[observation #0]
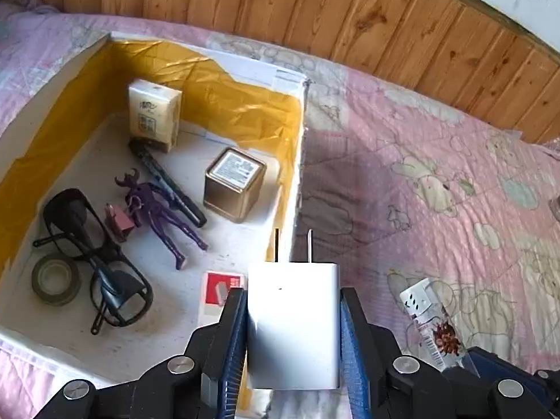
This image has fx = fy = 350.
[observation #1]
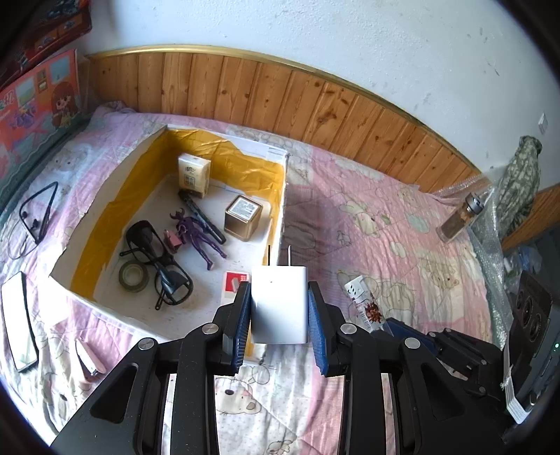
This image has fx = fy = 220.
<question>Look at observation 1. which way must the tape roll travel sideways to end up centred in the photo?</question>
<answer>Right</answer>
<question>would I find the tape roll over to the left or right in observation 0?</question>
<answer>Left</answer>
